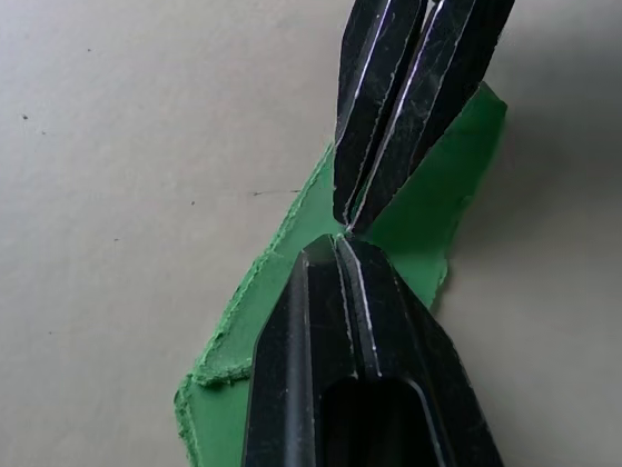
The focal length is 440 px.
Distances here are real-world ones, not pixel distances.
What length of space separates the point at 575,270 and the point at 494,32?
0.056m

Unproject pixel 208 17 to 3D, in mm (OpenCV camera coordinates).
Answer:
(-34, -71, 141)

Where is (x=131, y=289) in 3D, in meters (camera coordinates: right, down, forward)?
(-0.040, 0.012, 0.096)

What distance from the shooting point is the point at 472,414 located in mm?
58

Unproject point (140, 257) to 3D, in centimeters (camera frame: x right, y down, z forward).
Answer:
(-3.9, 0.6, 10.0)

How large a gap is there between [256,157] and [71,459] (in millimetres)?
77

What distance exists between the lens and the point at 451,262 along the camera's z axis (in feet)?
0.343

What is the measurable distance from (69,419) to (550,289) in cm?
10.4

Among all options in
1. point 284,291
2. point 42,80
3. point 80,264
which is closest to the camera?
point 284,291

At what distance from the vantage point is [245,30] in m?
0.137

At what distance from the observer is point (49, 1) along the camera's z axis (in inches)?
5.71

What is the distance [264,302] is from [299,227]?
0.069 feet

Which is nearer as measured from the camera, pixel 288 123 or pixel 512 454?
pixel 512 454

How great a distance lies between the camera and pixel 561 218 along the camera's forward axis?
10.8 centimetres

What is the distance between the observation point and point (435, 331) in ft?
0.226

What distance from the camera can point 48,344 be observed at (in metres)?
0.090

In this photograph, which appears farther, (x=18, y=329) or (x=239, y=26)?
(x=239, y=26)

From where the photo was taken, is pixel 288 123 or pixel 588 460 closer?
pixel 588 460

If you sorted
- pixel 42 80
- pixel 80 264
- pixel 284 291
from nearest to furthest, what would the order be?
pixel 284 291 → pixel 80 264 → pixel 42 80

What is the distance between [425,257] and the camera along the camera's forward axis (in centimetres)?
10.5

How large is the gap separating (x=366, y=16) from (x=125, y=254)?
7.5 cm

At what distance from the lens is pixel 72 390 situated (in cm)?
8.6
